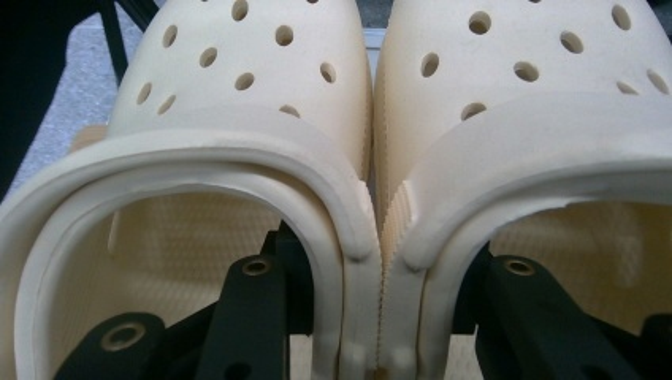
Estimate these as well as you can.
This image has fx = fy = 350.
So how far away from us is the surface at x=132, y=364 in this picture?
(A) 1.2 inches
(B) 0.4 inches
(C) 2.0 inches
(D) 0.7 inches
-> C
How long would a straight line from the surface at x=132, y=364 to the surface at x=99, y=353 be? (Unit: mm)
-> 6 millimetres
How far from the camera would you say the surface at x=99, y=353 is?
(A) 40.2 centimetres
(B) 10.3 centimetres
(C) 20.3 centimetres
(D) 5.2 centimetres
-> D
